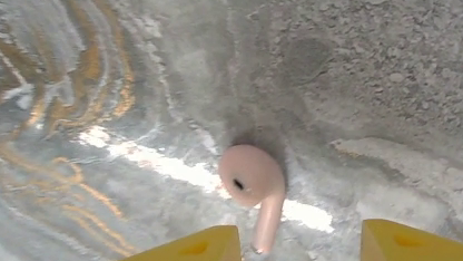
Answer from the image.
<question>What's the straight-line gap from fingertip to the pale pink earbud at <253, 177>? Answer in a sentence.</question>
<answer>The distance separating the pale pink earbud at <253, 177> from the fingertips is 0.9 in.</answer>
